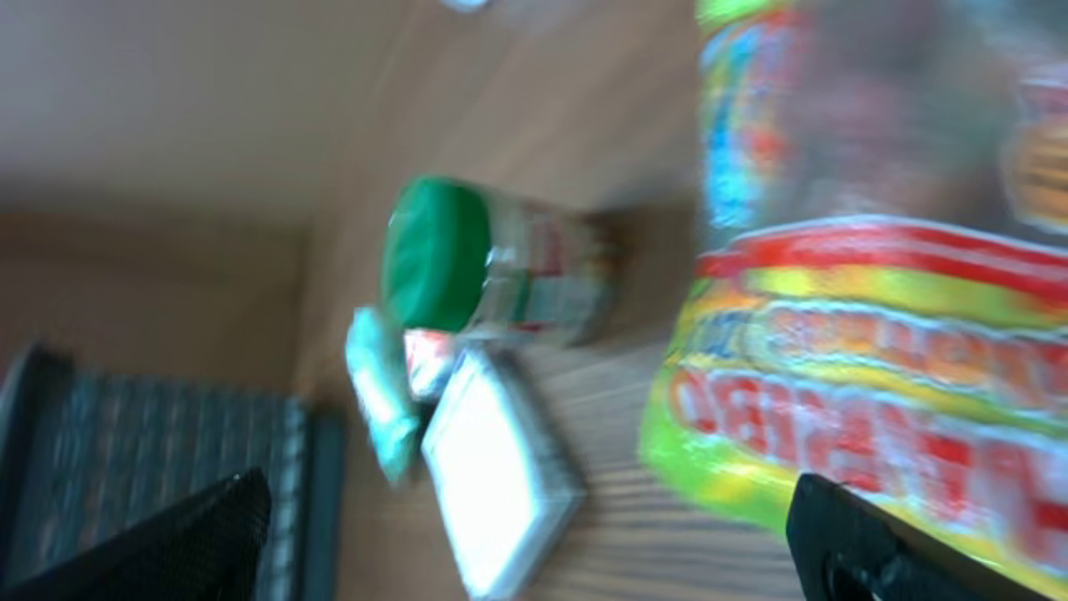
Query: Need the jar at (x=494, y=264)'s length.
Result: 3.8 inches
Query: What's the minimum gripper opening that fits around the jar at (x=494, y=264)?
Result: 2.3 inches
